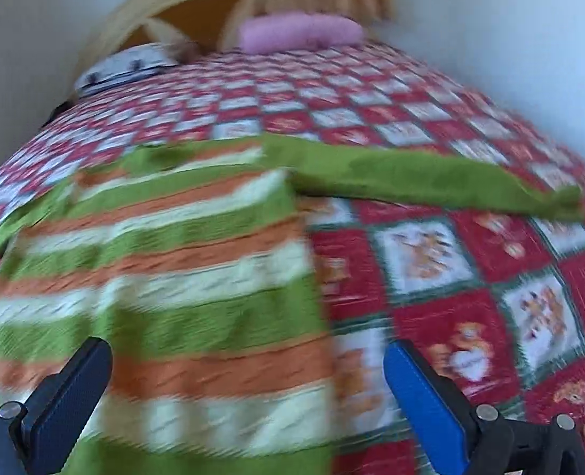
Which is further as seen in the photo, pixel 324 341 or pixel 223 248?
pixel 223 248

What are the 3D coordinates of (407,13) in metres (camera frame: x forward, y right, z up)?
(1.651, 0.789, 1.409)

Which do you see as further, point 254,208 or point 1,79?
point 1,79

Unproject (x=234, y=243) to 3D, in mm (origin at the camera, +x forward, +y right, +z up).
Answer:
(306, -54, -5)

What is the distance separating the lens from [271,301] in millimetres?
252

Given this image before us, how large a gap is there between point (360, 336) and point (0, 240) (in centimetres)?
52.6

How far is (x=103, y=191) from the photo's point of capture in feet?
1.407

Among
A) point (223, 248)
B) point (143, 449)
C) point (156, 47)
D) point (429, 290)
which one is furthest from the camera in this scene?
point (156, 47)

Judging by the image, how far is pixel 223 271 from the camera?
0.919 feet

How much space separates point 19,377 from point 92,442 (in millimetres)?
118

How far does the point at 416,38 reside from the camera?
175.5 centimetres

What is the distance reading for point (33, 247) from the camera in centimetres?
34.9

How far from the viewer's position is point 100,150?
594mm

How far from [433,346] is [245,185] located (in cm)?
26.5

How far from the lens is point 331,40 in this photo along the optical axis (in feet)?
4.133

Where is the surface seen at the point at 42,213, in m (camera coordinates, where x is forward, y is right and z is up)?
(0.411, -0.392, 0.042)

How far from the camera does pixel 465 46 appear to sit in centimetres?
168.4

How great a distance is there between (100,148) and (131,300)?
0.505 metres

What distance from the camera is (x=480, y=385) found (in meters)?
0.187

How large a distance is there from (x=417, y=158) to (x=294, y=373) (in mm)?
284

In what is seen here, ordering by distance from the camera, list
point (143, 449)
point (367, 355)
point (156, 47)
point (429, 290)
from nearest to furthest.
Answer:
point (143, 449) < point (367, 355) < point (429, 290) < point (156, 47)

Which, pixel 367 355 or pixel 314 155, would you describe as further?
pixel 314 155

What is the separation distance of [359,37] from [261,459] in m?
1.558
